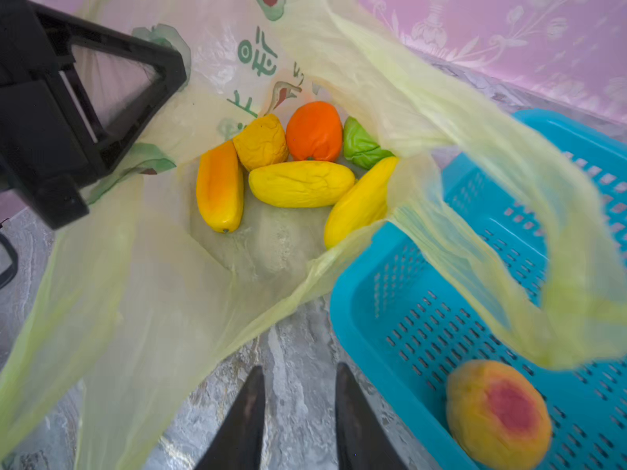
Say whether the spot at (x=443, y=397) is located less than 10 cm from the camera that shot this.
No.
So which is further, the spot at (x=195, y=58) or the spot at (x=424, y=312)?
The spot at (x=424, y=312).
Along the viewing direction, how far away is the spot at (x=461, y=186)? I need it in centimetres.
Approx. 22.3 cm.
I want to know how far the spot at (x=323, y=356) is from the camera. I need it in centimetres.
Approx. 25.6 cm.
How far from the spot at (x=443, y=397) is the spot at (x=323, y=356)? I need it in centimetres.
Approx. 10.6 cm.
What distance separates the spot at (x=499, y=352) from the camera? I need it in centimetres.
Approx. 25.2 cm.
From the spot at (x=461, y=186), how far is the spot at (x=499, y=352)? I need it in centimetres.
Approx. 14.7 cm.
